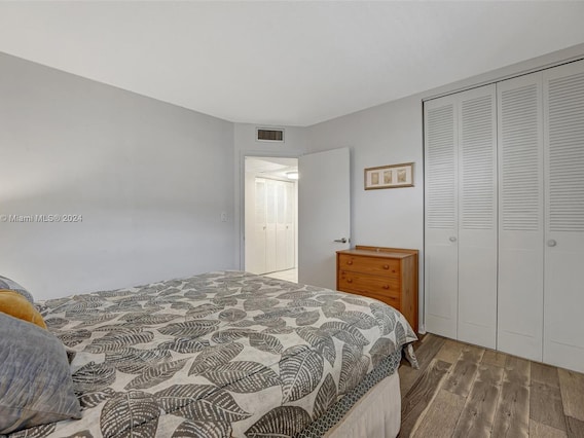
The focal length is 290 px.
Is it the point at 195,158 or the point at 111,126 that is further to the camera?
the point at 195,158

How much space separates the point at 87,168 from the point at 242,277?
179 cm

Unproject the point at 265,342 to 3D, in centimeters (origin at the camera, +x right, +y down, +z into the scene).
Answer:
(-11, 52, 119)

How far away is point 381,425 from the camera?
57.8 inches

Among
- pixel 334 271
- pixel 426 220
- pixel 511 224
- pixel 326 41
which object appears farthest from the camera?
pixel 334 271

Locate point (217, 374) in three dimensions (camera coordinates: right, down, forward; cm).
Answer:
(-25, 52, 94)

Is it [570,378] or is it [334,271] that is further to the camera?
[334,271]

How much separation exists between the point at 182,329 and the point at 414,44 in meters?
2.50

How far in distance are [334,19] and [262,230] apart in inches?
178

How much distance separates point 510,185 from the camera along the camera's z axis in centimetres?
256

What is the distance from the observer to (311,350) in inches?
46.0

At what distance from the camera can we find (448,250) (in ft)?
9.44

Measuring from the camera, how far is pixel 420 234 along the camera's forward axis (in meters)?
3.05

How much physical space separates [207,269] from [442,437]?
2799mm

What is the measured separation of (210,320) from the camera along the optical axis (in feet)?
4.73

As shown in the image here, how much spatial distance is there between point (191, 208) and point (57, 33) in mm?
1932

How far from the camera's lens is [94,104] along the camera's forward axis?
2624 mm

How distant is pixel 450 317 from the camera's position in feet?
9.43

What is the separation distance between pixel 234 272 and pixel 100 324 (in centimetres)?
125

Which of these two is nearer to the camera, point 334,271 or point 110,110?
point 110,110

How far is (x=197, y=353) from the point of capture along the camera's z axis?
3.60ft

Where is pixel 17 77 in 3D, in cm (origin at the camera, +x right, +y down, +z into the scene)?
(-222, -114, 221)

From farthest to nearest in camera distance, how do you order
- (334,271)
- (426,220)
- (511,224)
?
(334,271), (426,220), (511,224)
